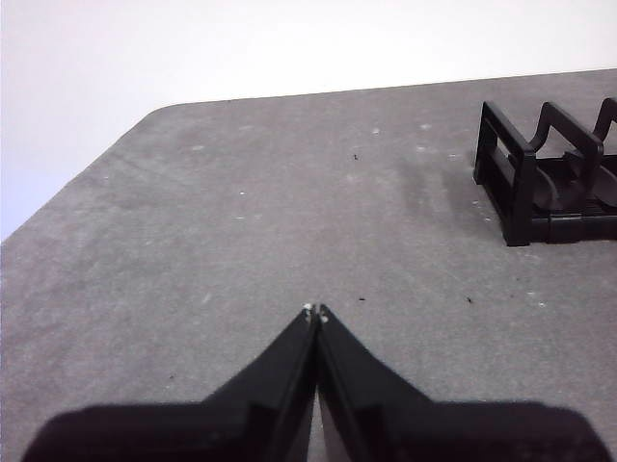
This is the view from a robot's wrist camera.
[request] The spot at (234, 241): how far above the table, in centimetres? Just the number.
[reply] 0.0
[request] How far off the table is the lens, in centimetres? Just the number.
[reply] 21.4
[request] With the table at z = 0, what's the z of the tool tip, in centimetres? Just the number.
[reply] 11.9
